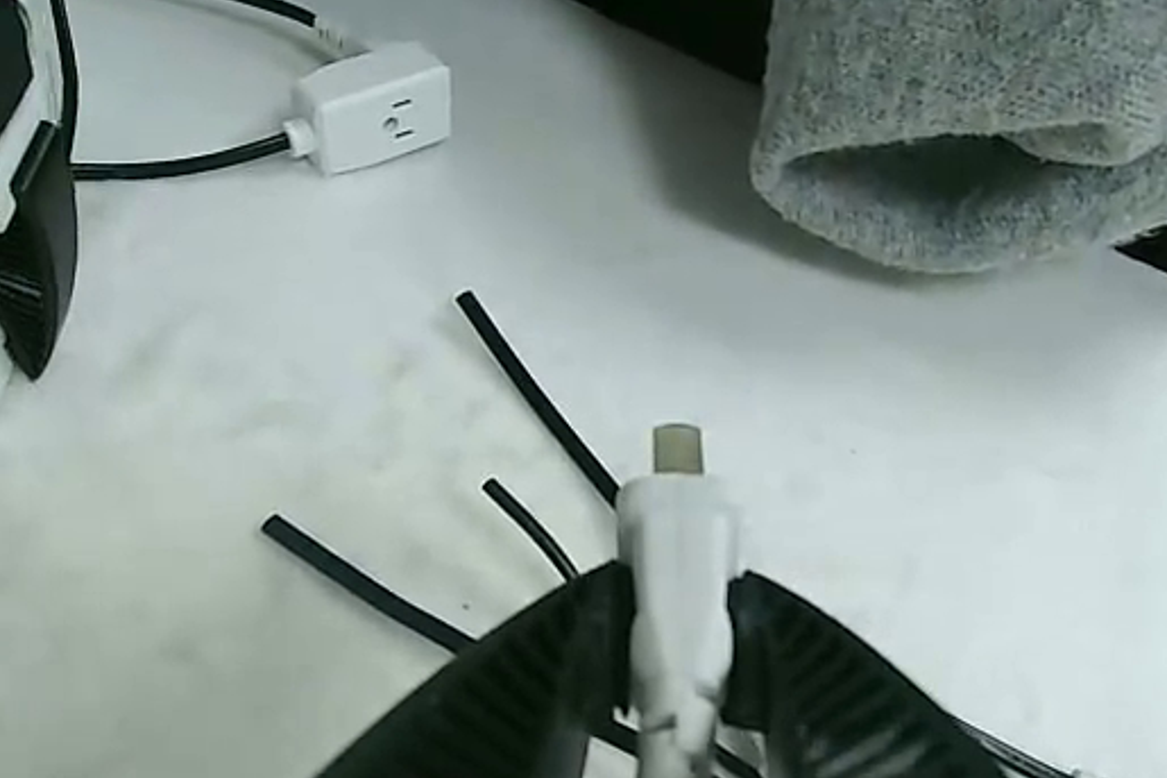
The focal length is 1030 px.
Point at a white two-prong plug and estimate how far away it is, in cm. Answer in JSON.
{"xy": [671, 527], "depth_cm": 13.5}
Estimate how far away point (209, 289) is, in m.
0.307
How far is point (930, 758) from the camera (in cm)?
9.7
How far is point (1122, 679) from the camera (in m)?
0.302
